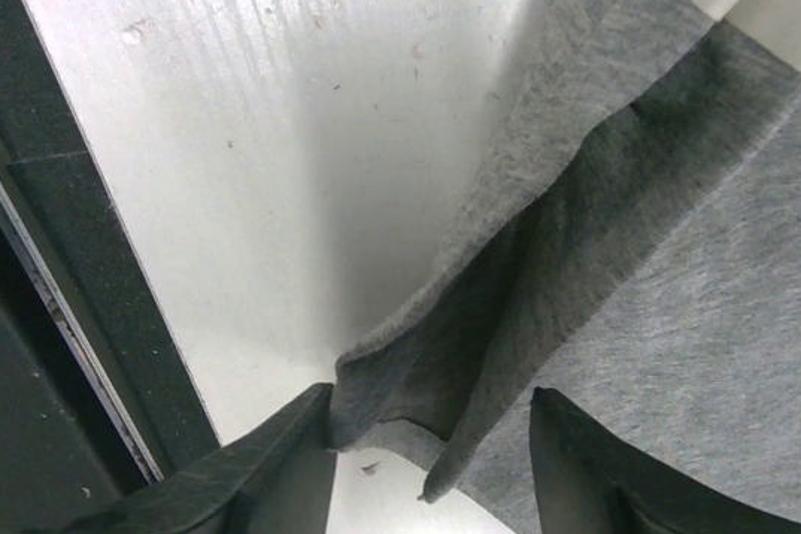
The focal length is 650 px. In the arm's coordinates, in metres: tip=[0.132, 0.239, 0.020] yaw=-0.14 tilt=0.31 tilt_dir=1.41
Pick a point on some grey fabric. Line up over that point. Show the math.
Grey fabric: pixel (789, 293)
Where the gripper would land: (431, 390)
Gap right in the picture ~ 0.079 m
Gap up in the picture ~ 0.024 m
Picture right, in the arm's axes = (cos(yaw), sin(yaw)) = (cos(-0.14), sin(-0.14)) = (0.990, -0.140)
Picture up, in the arm's axes = (-sin(yaw), cos(yaw)) = (0.140, 0.990)
Move = gap right * picture right + gap up * picture up = 0.079 * (0.990, -0.140) + 0.024 * (0.140, 0.990) = (0.082, 0.013) m
Target = tip + move = (0.132, 0.239) + (0.082, 0.013) = (0.214, 0.252) m
Length of the move = sqrt(0.082**2 + 0.013**2) = 0.083 m
Lined up already (within 0.02 m)? 0.083 >= 0.02, so no
